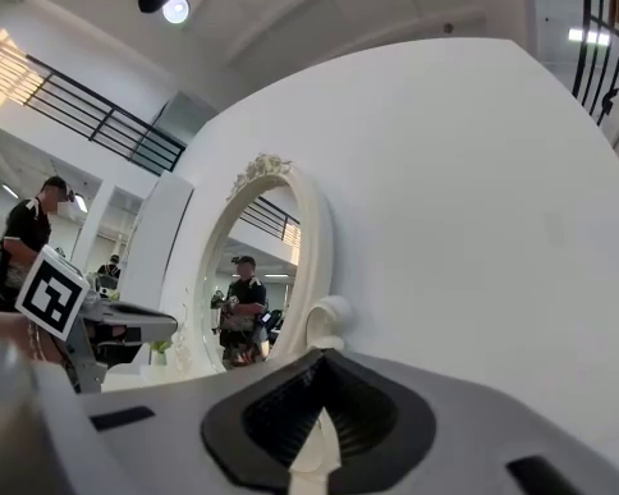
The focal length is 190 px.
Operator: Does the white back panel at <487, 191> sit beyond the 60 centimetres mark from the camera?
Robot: No
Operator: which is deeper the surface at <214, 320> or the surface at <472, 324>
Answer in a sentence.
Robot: Checking the surface at <214, 320> against the surface at <472, 324>, the farther from the camera turns out to be the surface at <214, 320>.
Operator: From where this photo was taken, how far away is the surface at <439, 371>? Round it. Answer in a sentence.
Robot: From the viewpoint of this photo, the surface at <439, 371> is 22 centimetres away.
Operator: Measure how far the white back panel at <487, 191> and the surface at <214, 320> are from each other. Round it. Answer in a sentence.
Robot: Between the white back panel at <487, 191> and the surface at <214, 320>, the distance is 77 centimetres.
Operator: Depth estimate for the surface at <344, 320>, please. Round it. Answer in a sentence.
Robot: The surface at <344, 320> lies at roughly 30 centimetres from the camera.
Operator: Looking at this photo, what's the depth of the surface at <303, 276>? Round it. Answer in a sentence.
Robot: From the lens, the surface at <303, 276> is about 34 centimetres away.
